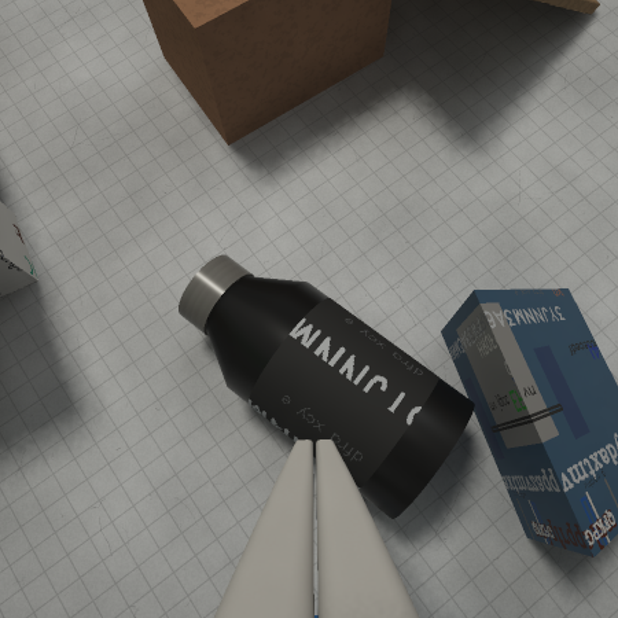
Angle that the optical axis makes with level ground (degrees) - 73°
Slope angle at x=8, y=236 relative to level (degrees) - 90°
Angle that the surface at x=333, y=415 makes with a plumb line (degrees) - 63°
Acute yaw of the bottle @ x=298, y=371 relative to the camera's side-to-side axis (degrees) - 38°
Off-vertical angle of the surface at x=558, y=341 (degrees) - 48°
